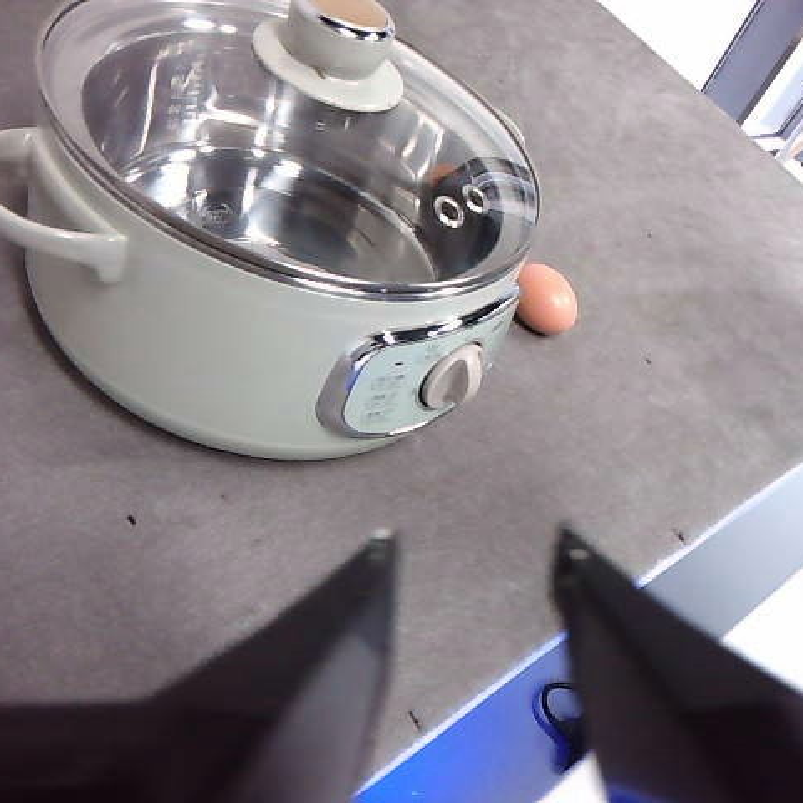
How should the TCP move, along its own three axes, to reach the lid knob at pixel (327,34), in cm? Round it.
The arm brings its fingertips to the lid knob at pixel (327,34) by translating the gripper 6 cm to the left, 10 cm up and 24 cm forward.
